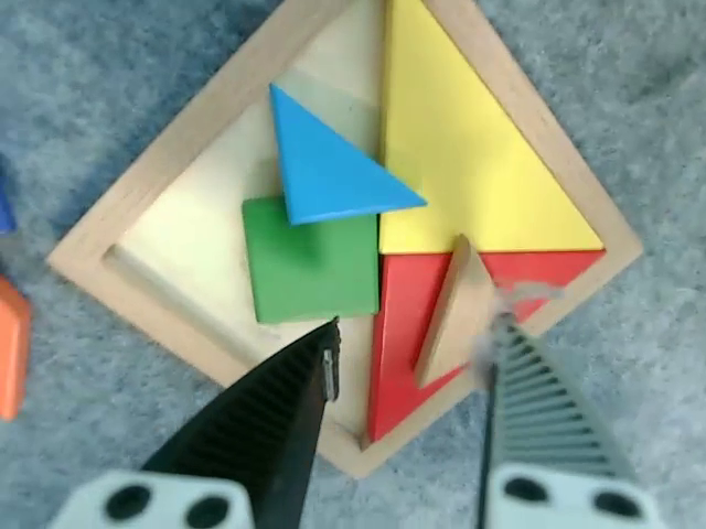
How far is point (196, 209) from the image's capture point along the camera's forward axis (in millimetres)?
132

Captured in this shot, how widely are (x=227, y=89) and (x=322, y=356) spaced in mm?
67

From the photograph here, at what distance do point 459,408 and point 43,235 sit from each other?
14.0 centimetres

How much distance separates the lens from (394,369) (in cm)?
15.5

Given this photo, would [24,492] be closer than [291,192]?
No

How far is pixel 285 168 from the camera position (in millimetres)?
121

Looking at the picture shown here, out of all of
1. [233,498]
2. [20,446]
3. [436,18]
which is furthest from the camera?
[20,446]

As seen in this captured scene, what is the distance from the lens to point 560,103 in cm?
14.1

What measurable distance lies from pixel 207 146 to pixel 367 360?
0.264 feet

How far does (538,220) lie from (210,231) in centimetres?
9.3

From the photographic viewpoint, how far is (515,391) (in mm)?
96

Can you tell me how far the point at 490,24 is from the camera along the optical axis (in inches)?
4.81

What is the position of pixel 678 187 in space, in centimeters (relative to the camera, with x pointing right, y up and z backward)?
(10.3, 2.4, -15.7)

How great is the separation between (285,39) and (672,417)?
0.196 m

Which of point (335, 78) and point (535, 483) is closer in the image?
point (535, 483)

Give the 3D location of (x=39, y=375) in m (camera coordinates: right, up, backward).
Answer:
(-0.091, -0.033, -0.145)

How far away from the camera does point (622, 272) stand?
6.53 inches

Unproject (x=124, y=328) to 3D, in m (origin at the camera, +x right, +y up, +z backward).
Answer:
(-0.066, -0.019, -0.145)

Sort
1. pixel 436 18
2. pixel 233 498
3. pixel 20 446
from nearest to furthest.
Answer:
pixel 233 498
pixel 436 18
pixel 20 446

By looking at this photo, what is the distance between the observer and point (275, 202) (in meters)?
0.130

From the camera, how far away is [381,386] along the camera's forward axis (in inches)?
6.15

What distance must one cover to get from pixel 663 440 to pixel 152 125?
21.6 centimetres

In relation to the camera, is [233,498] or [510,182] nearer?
[233,498]
